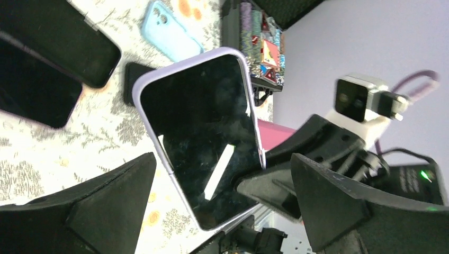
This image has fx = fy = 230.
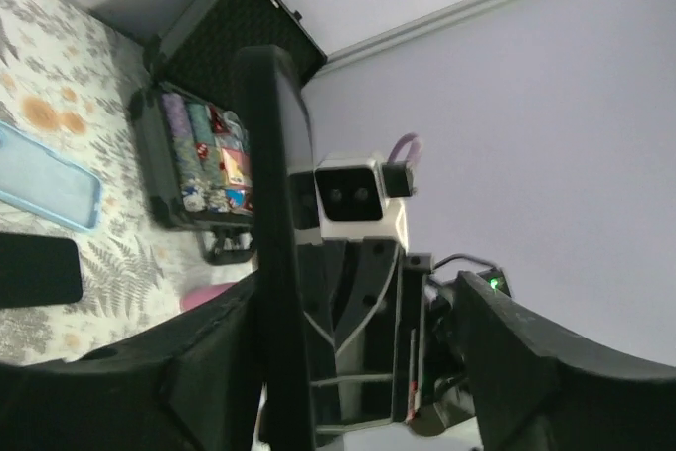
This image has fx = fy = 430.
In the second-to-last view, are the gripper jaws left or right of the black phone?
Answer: right
